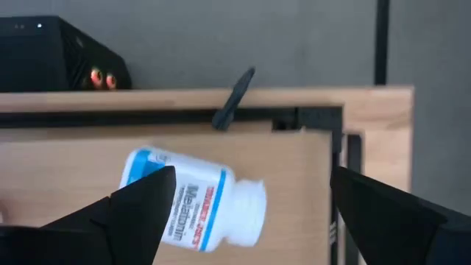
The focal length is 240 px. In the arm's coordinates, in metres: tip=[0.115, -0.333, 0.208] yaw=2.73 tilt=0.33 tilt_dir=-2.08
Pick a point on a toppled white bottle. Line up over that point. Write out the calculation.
Toppled white bottle: at (219, 205)
Where the gripper would land: (245, 156)
Gap right in the picture ~ -0.017 m
Gap up in the picture ~ -0.022 m
Picture right, in the arm's axes = (cos(yaw), sin(yaw)) = (cos(2.73), sin(2.73)) = (-0.916, 0.400)
Picture up, in the arm's axes = (-sin(yaw), cos(yaw)) = (-0.400, -0.916)
Move = gap right * picture right + gap up * picture up = -0.017 * (-0.916, 0.400) + (-0.022) * (-0.400, -0.916) = (0.024, 0.013) m
New position = tip + move = (0.115, -0.333) + (0.024, 0.013) = (0.139, -0.320) m
Distance to move = sqrt(0.024**2 + 0.013**2) = 0.027 m
Lined up before the move (within 0.02 m)? 0.027 >= 0.02, so no
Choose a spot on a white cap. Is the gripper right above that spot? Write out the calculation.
White cap: at (247, 210)
Where the gripper would land: (245, 156)
Gap right in the picture ~ -0.001 m
Gap up in the picture ~ -0.028 m
Picture right, in the arm's axes = (cos(yaw), sin(yaw)) = (cos(2.73), sin(2.73)) = (-0.916, 0.400)
Picture up, in the arm's axes = (-sin(yaw), cos(yaw)) = (-0.400, -0.916)
Move = gap right * picture right + gap up * picture up = -0.001 * (-0.916, 0.400) + (-0.028) * (-0.400, -0.916) = (0.012, 0.025) m
New position = tip + move = (0.115, -0.333) + (0.012, 0.025) = (0.127, -0.308) m
Distance to move = sqrt(0.012**2 + 0.025**2) = 0.028 m
Lined up (within 0.02 m)? 0.028 >= 0.02, so no
